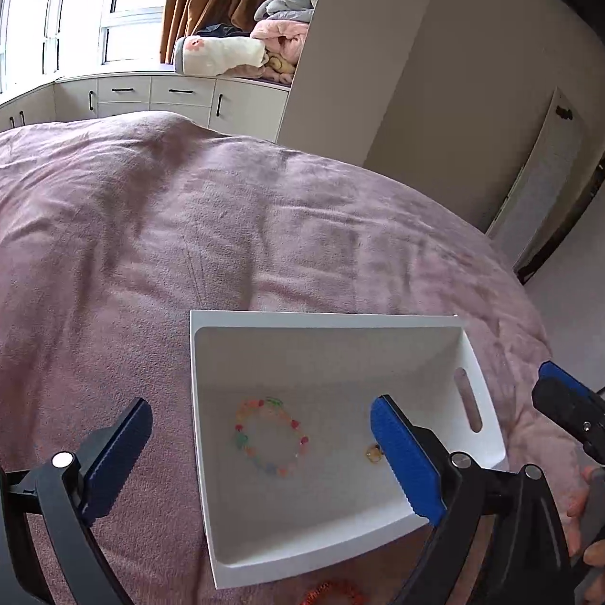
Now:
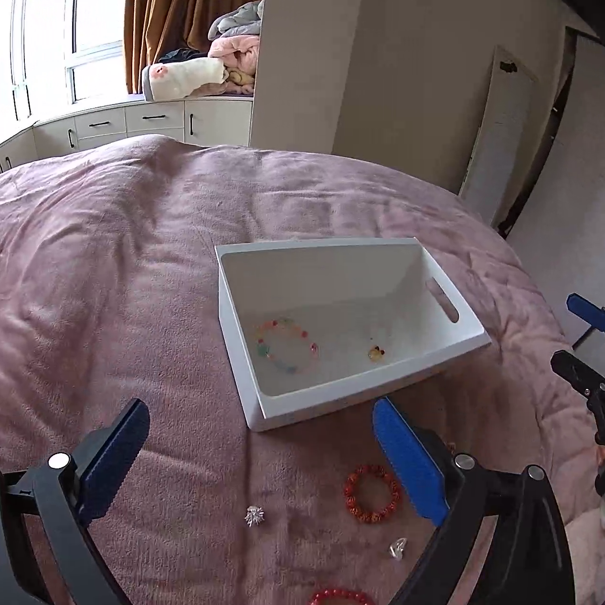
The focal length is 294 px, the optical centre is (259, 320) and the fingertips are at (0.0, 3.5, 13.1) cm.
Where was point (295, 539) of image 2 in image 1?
out of view
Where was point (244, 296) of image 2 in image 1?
[221, 374]
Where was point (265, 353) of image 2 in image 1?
[242, 444]
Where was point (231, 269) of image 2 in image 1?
[204, 344]
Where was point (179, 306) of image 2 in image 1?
[142, 365]
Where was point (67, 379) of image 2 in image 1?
[8, 429]
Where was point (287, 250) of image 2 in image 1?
[285, 329]
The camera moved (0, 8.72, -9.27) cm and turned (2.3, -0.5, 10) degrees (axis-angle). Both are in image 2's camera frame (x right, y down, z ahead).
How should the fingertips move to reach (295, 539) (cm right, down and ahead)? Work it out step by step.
In image 1: out of view, so can't triangulate
Depth ≈ 22.1 cm
Right of the camera ≈ 3.5 cm
Down from the camera ≈ 20.8 cm
From the fingertips = (right, down, depth) − fingertips = (3.5, 20.8, 22.1) − (0.0, 3.5, 13.1) = (3.5, 17.3, 9.0) cm
Between the fingers? no
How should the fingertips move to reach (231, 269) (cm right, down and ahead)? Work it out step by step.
In image 1: (204, 344)
Lens distortion: small
Without the rotation = (204, 344) rotated by (-2.3, 0.5, -10) degrees = (212, 365)
Disparity in y = 365 − 269 = 96 px
Pixels from centre = 365 − 320 = 45 px
Depth = (focal length × move down − pixels from centre × move ahead) ÷ disparity = (294 × 8.72 − 45 × (-9.27)) ÷ 96 = (2563.68 − (-417.15)) ÷ 96 = 2980.83 ÷ 96 = 31.1 cm
Right of the camera = (x − centre x) × depth ÷ focal length = (231 − 259) × 31.1 ÷ 294 = -3.0 cm
Down from the camera = (y − centre y) × depth ÷ focal length = (269 − 320) × 31.1 ÷ 294 = -5.4 cm
From the fingertips = (right, down, depth) − fingertips = (-3.0, -5.4, 31.1) − (0.0, 3.5, 13.1) = (-3.0, -8.9, 18.0) cm
Between the fingers? no
